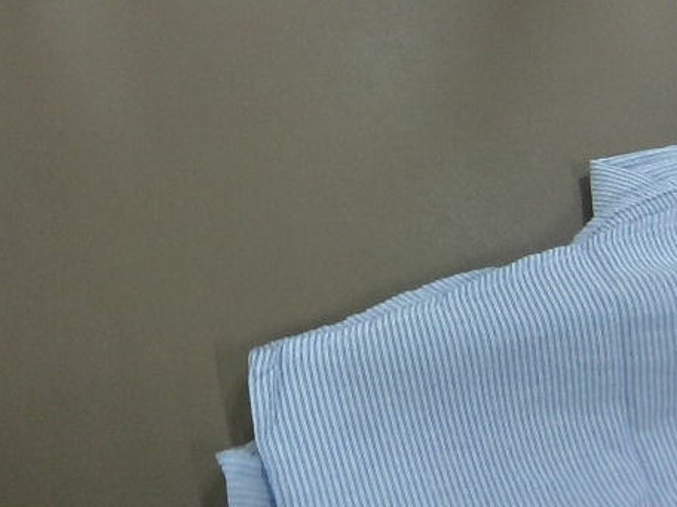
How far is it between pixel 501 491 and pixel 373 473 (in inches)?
1.79

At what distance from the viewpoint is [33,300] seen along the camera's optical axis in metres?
0.26

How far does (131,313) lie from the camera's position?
0.26 m

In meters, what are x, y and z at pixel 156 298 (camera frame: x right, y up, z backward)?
(-0.071, -0.018, -0.268)

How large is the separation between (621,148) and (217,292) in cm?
20.0

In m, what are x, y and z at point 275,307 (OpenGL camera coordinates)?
(-0.025, -0.021, -0.273)

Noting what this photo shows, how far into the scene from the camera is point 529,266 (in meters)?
0.28

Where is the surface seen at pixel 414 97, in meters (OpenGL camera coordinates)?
(0.036, 0.074, -0.328)

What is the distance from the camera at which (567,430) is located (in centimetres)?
25.7

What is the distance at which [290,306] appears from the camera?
0.27 metres

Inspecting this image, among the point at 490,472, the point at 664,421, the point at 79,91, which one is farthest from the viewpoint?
the point at 79,91

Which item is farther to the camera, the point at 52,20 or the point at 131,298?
the point at 52,20

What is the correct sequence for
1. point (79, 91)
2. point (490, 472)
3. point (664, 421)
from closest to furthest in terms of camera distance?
point (490, 472) < point (664, 421) < point (79, 91)

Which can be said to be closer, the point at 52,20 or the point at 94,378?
the point at 94,378

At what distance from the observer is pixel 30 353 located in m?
0.25

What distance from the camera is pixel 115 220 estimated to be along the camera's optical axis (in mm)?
280

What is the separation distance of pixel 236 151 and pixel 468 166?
104 millimetres

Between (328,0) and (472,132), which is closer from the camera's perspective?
(472,132)

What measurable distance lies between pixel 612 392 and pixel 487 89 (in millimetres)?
152

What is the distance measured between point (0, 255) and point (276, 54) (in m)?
0.15

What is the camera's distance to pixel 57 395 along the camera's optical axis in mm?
248

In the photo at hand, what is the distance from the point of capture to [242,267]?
27.8cm

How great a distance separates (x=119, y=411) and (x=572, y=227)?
20.3 centimetres
